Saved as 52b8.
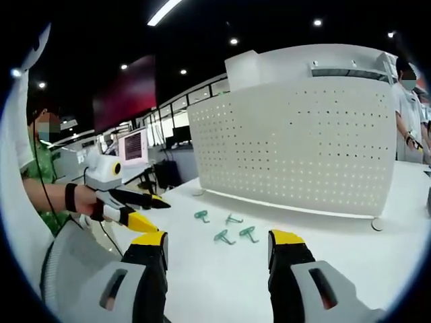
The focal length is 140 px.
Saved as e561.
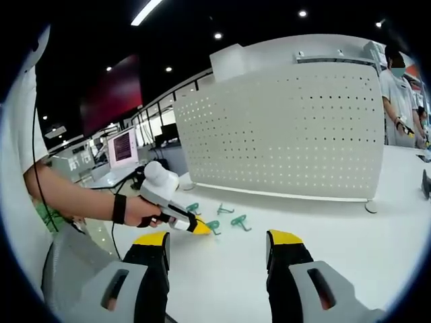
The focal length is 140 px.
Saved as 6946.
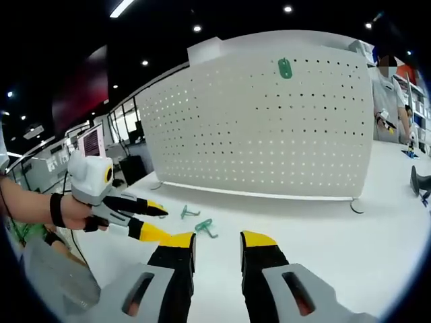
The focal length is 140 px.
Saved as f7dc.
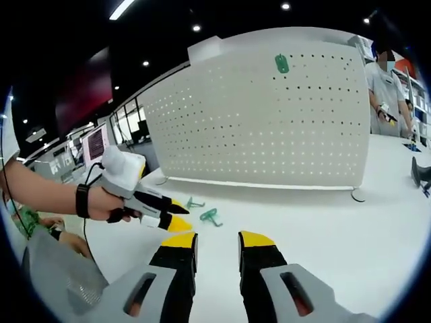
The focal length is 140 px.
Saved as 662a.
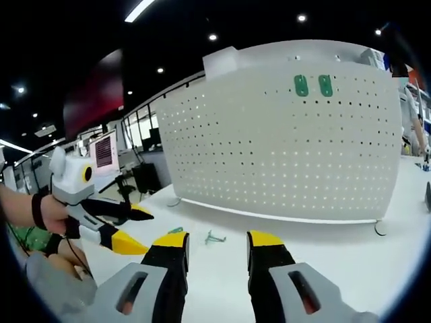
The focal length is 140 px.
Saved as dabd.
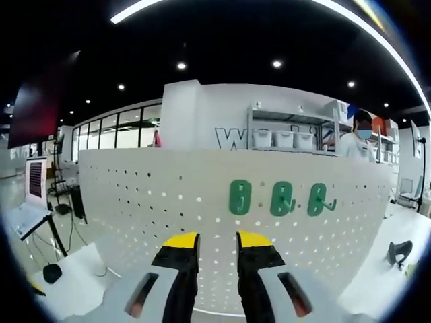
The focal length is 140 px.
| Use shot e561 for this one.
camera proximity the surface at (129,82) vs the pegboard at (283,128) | The pegboard at (283,128). |
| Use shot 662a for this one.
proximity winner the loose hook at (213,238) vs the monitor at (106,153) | The loose hook. |
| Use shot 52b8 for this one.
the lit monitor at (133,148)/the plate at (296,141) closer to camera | The plate. |
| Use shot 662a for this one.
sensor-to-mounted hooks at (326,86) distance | 179 mm. |
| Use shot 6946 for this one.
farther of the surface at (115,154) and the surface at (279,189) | The surface at (115,154). |
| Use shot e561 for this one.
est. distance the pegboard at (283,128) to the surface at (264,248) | 293 mm. |
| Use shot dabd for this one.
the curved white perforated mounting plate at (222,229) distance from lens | 175 mm. |
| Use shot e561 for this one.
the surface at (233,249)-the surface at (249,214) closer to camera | The surface at (233,249). |
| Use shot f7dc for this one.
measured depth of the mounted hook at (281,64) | 230 mm. |
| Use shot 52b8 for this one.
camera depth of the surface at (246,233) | 325 mm. |
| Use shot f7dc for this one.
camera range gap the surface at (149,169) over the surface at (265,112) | 2243 mm. |
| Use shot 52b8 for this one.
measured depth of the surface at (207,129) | 514 mm. |
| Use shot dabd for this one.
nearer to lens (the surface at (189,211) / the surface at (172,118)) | The surface at (189,211). |
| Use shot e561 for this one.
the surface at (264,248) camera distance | 248 mm. |
